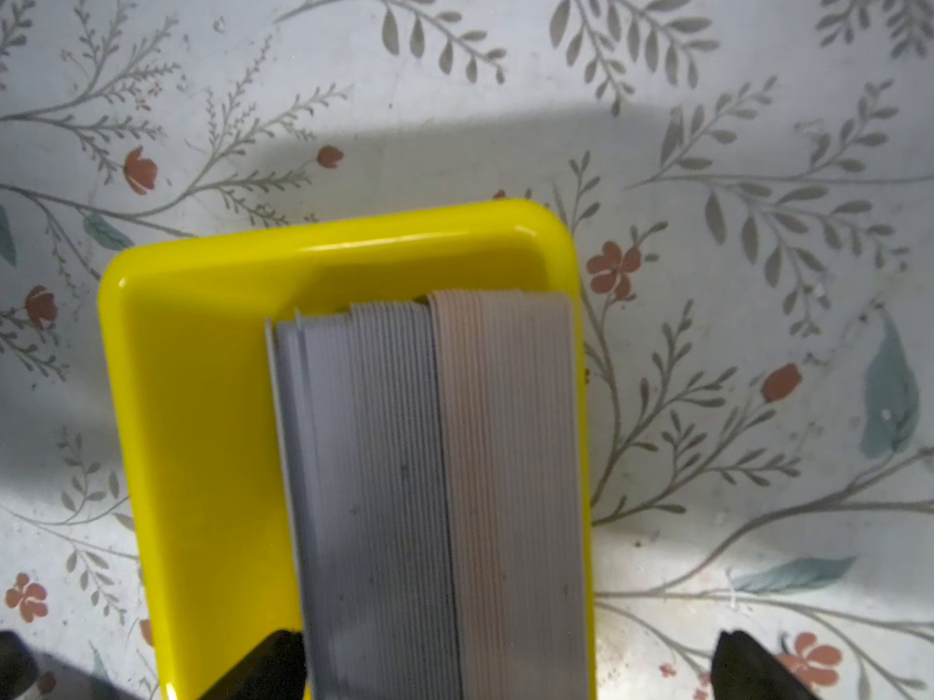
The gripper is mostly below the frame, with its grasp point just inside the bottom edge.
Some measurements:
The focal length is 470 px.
I'm teleoperating. How do I nudge the gripper in its own frame to get to the yellow tray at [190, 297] in cm? Answer: 6.6 centimetres to the left; 6.2 centimetres up; 2.8 centimetres forward
